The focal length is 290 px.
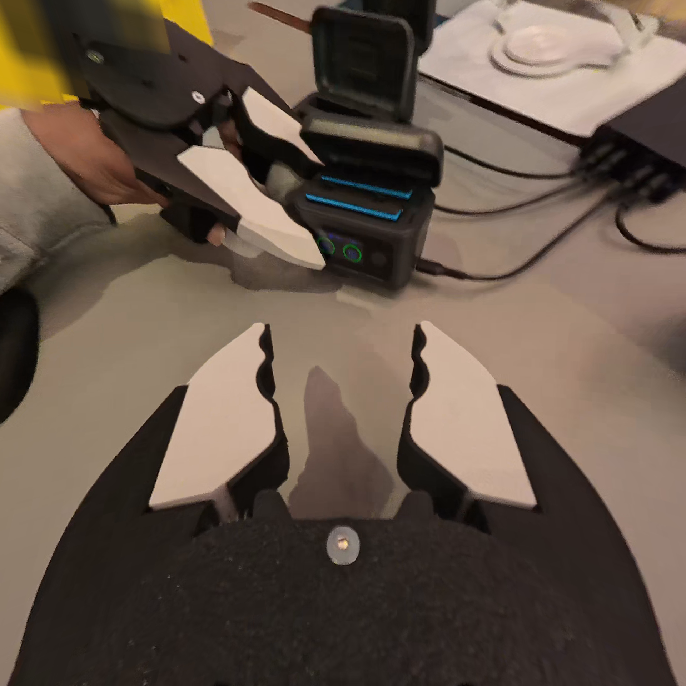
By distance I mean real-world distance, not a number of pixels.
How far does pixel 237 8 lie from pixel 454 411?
2.024 ft

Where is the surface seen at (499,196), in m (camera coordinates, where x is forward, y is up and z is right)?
(0.223, 0.113, 0.121)

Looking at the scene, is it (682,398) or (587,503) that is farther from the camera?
(682,398)

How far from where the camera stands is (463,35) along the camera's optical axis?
310mm

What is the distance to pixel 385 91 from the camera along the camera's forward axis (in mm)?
201

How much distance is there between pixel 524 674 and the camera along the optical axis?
37 mm

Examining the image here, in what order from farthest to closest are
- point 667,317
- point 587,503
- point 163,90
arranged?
point 667,317 → point 163,90 → point 587,503

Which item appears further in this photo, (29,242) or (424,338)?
(29,242)

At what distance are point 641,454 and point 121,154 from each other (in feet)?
1.048

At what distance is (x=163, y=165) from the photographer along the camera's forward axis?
0.462ft

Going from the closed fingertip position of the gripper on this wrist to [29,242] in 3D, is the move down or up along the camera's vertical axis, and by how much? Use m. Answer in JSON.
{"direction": "up", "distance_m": 0.057}

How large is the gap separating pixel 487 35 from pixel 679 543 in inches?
17.72

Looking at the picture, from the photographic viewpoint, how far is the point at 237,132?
0.184m

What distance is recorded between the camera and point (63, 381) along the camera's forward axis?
199 millimetres

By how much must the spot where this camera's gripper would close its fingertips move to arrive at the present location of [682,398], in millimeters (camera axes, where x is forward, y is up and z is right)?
(10, -39, 181)

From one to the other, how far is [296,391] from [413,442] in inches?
4.63

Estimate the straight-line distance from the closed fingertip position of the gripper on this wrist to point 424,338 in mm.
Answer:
45

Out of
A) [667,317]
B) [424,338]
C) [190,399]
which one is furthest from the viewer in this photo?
[667,317]

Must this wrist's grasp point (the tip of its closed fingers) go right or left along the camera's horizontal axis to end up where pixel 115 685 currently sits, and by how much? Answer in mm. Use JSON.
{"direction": "left", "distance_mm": 29}

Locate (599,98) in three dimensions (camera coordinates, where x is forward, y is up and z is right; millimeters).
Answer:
(248, 211, 221)

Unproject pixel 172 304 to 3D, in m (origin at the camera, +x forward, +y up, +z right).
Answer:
(0.216, 0.029, -0.128)

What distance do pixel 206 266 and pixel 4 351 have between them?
5.61 inches

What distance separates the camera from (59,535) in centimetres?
16.1

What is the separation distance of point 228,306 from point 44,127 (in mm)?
136

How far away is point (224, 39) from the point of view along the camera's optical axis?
1.222 ft

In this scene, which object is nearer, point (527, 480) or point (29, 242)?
point (527, 480)

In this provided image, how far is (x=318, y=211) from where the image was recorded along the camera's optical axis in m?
0.161
